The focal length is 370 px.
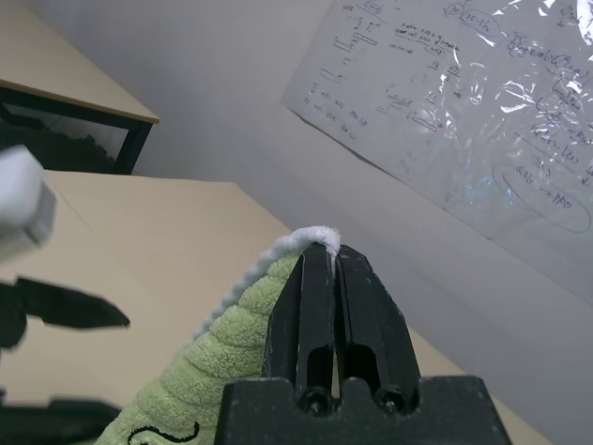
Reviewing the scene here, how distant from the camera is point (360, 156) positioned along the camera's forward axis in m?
1.295

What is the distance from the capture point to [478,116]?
1106 mm

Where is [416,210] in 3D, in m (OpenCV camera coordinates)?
(0.386, -0.037, 1.204)

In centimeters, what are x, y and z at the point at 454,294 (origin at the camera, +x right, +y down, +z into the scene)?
(49.2, 22.4, 115.8)

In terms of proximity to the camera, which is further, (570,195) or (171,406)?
(570,195)

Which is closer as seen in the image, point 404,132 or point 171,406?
point 171,406

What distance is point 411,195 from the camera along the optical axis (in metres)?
1.212

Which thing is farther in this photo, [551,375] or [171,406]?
[551,375]

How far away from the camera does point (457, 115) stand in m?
1.134

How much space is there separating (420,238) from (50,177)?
3.338ft

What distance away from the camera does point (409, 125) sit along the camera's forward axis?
120.4 cm

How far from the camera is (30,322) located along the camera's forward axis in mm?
421

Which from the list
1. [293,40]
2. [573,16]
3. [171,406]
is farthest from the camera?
[293,40]

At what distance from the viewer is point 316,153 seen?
1385mm

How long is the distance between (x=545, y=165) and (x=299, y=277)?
116.1cm

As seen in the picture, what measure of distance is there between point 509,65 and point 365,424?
126.7 centimetres

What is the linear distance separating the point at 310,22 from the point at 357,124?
446 mm

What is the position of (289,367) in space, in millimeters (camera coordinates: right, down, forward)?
(-2, 31, 79)

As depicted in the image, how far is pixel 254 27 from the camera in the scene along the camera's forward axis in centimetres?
150.4

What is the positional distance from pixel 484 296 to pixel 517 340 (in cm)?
14.9

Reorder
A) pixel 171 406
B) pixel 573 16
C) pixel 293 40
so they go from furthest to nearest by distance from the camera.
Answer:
pixel 293 40 > pixel 573 16 > pixel 171 406

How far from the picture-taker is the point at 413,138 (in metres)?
1.200

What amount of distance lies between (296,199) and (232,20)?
819 mm
